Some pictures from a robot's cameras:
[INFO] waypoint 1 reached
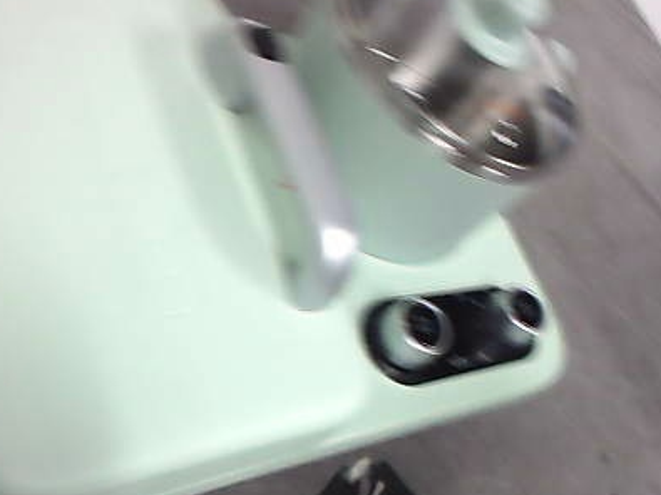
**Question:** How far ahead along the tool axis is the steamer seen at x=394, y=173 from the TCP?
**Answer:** 26.3 cm

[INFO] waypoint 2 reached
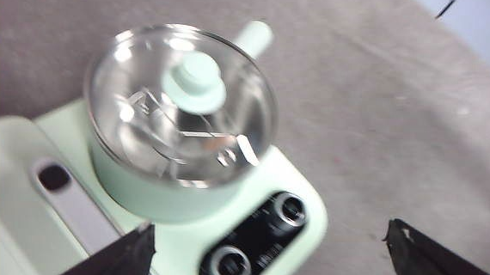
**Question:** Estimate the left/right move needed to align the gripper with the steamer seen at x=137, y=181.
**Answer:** left by 10.2 cm

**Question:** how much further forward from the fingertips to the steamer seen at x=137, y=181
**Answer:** 16.0 cm

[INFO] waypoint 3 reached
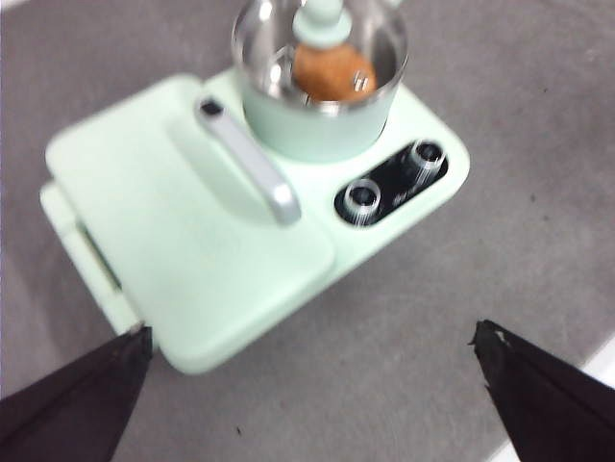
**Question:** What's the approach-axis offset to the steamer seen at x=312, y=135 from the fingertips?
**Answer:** 29.1 cm

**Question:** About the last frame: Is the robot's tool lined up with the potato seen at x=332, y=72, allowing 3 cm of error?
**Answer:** no

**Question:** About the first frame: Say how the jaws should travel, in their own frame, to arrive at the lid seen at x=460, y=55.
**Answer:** right by 4.7 cm, up by 5.5 cm and forward by 29.4 cm

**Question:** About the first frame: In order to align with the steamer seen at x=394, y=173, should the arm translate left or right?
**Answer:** right

